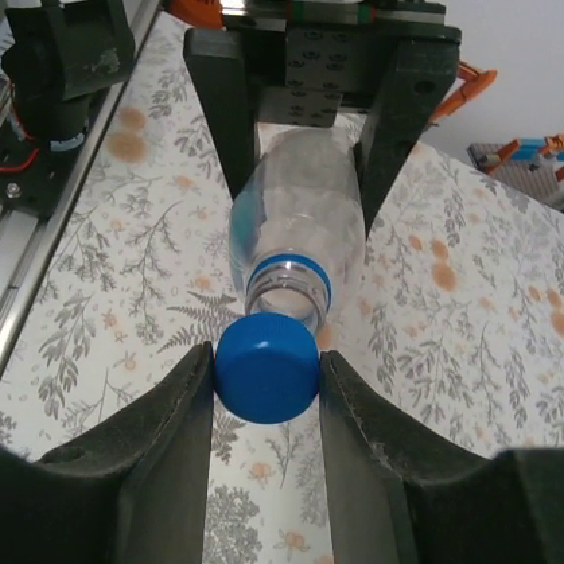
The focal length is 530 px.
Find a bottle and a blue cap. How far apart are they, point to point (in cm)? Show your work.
Bottle: at (296, 221), depth ≈ 19.3 cm
Blue cap: at (267, 357), depth ≈ 13.8 cm
Offset in the image plane ≈ 4.4 cm
Depth offset = 19.3 - 13.8 = 5.5 cm
Distance = sqrt(offset in the image plane^2 + depth offset^2) = sqrt(4.4^2 + 5.5^2) = 7.0 cm
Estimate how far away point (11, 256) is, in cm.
44.3
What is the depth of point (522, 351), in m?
0.67
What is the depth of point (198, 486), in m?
0.12
